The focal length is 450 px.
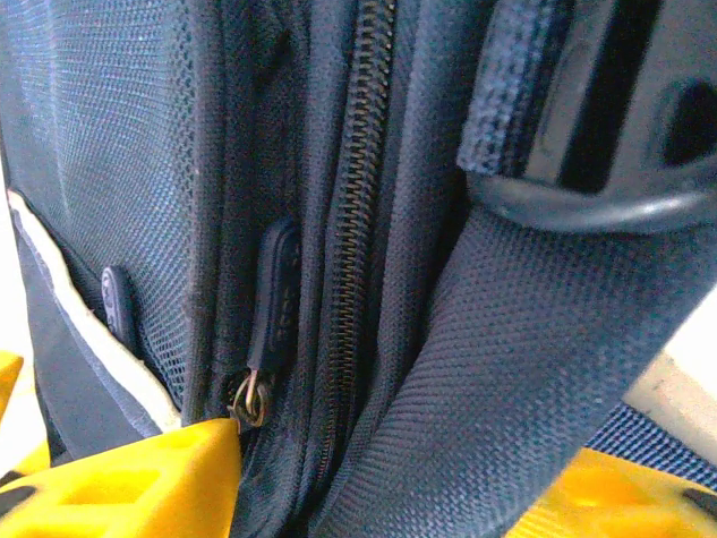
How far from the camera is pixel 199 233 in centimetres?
7.9

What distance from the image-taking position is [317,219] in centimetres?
7.4

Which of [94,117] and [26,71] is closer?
[94,117]

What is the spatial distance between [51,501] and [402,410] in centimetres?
5.0

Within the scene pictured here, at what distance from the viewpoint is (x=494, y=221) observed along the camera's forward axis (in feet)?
0.178

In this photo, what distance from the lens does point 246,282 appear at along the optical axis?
8.4cm

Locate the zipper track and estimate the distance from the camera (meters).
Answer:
[357, 224], 0.069 meters

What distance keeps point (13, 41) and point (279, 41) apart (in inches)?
6.10

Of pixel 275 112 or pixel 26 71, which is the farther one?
pixel 26 71

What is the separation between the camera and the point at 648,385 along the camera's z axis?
0.095 metres

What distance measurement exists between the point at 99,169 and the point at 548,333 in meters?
0.116

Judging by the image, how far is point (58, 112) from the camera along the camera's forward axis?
0.133 m

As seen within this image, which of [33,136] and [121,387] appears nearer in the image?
[121,387]

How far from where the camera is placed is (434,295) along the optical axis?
64mm

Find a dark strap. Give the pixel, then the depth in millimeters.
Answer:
[505,370], 52 millimeters

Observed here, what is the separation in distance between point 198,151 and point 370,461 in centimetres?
5.9

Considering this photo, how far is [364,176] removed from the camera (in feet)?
0.221

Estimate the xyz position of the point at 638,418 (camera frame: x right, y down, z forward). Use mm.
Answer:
(61, 33, 96)

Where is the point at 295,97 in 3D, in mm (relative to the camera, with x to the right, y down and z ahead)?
(-11, -30, 79)

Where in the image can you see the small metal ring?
[250,399]
